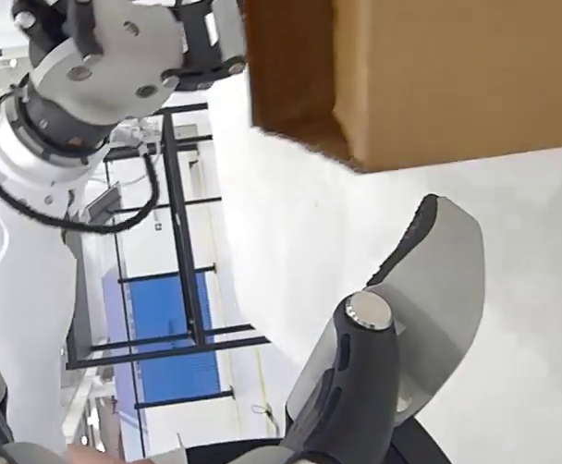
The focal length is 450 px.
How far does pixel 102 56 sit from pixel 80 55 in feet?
0.04

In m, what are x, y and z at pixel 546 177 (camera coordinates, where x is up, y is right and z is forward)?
(0.019, 0.087, 0.166)

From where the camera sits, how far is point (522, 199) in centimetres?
17.7

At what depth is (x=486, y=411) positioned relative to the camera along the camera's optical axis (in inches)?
8.62

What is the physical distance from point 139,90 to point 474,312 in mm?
185

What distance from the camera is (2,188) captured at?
9.12 inches

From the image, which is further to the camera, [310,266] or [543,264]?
[310,266]

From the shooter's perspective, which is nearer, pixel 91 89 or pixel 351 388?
pixel 351 388

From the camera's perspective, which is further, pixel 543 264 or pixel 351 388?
pixel 543 264

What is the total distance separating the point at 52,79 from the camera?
0.18 metres

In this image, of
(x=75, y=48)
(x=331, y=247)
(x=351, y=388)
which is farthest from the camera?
(x=331, y=247)

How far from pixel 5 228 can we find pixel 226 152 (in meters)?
0.42

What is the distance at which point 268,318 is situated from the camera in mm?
559

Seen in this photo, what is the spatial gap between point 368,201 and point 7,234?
0.23 m

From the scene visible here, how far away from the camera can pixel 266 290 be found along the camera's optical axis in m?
0.55

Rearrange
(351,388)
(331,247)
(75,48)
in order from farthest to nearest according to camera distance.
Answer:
(331,247)
(75,48)
(351,388)

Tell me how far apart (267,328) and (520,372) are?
39.2 centimetres

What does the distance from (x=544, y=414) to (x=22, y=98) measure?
0.28m

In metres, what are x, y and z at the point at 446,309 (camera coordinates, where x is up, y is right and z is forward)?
(-0.014, 0.029, 0.090)

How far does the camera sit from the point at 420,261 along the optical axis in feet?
0.32

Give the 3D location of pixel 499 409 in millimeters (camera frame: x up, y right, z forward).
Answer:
(-72, 88, 210)

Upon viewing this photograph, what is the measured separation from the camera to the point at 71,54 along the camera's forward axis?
0.17m

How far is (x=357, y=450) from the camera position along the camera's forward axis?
0.230 ft
